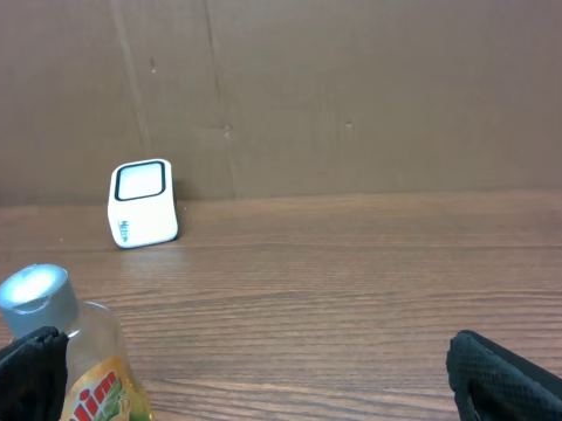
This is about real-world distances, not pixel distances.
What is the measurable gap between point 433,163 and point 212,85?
1.168ft

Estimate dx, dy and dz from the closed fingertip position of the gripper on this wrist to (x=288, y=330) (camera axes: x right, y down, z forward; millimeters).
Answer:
(11, 78, 263)

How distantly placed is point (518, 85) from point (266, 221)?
0.391 m

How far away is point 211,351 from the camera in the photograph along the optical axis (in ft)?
1.119

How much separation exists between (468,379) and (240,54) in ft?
1.777

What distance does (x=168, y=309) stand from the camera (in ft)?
1.310

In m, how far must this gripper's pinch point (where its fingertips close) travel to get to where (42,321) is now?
0.132

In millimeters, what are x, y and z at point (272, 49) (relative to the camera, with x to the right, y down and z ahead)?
(-13, -230, 540)

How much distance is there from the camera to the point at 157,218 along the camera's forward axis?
0.518m

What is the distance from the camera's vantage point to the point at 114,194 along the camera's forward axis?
0.525 m

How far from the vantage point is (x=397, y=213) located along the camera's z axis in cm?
55.1

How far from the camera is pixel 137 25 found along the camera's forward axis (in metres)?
0.549

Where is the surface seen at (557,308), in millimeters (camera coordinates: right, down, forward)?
(255, 90, 356)

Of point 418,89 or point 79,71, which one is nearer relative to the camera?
point 418,89

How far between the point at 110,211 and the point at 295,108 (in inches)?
11.97

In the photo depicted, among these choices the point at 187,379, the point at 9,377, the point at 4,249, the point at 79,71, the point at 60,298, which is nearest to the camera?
the point at 9,377

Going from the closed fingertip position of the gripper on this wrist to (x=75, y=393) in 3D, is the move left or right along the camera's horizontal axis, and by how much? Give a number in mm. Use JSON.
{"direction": "left", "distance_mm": 98}

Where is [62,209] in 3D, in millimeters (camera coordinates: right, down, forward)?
(-403, -1, 683)

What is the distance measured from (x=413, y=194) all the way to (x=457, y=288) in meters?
0.237

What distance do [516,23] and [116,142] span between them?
0.613 metres

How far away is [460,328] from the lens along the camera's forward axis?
13.50 inches

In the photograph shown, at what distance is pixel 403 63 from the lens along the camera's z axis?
52.6 cm

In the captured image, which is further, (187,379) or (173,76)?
(173,76)

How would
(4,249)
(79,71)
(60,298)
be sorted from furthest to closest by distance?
(79,71), (4,249), (60,298)

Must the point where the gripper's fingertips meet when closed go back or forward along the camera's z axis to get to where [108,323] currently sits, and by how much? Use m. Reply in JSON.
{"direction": "forward", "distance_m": 0.113}

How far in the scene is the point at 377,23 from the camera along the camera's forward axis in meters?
0.508

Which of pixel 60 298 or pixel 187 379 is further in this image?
pixel 187 379
